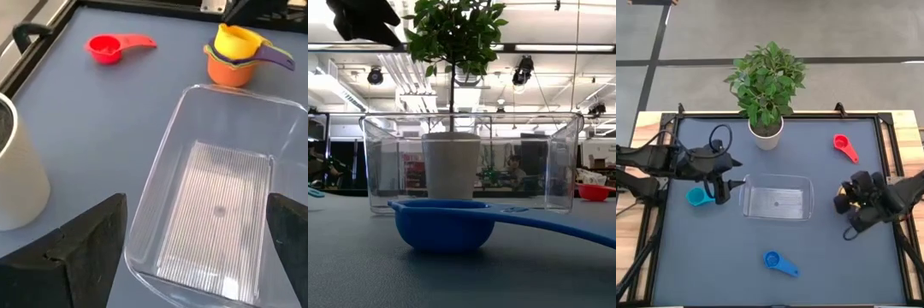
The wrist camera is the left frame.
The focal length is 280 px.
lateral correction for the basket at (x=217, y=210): Right
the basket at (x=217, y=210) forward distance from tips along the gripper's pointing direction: 21.4 cm
